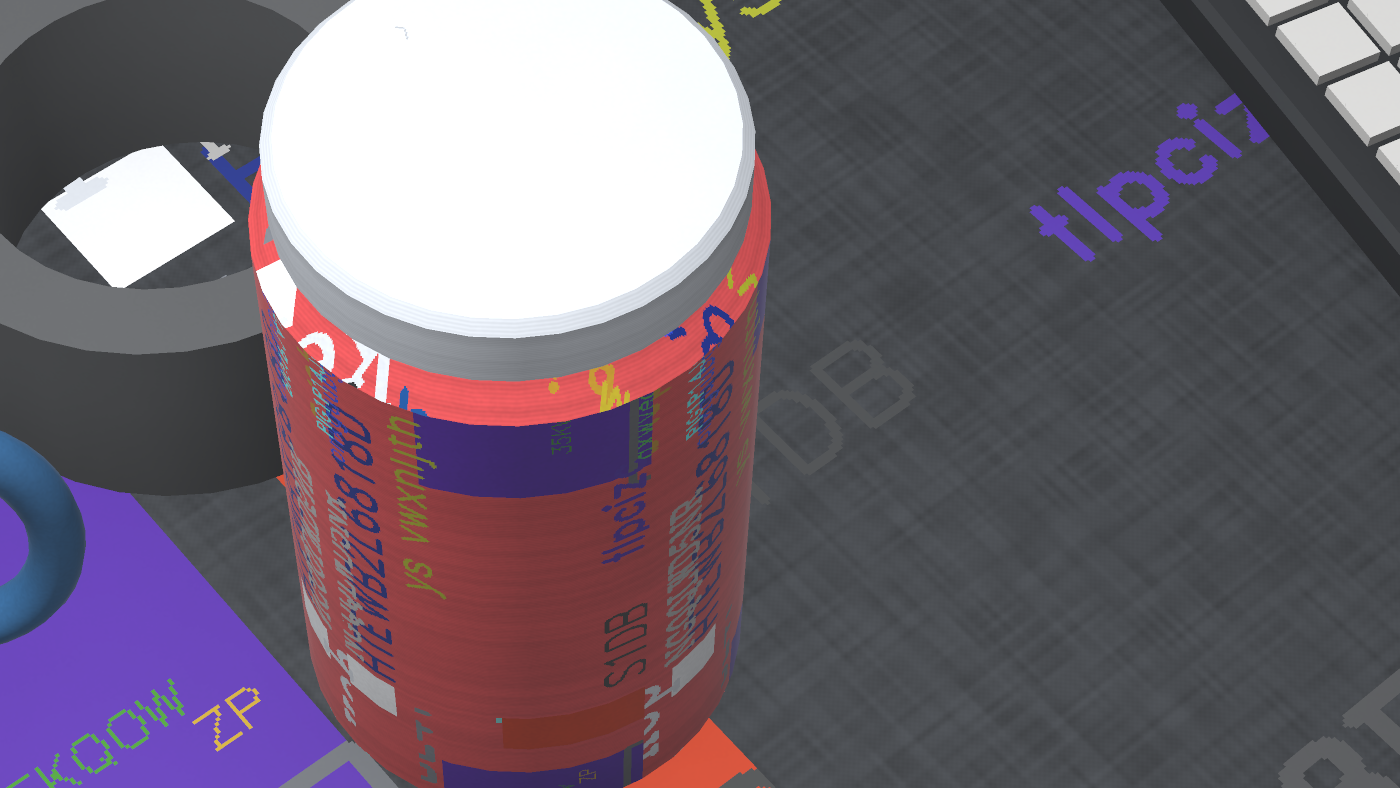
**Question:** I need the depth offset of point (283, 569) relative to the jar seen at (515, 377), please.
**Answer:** by 14.2 centimeters

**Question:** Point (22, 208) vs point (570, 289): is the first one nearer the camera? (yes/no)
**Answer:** no

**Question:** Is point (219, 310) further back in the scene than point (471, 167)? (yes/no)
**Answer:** yes

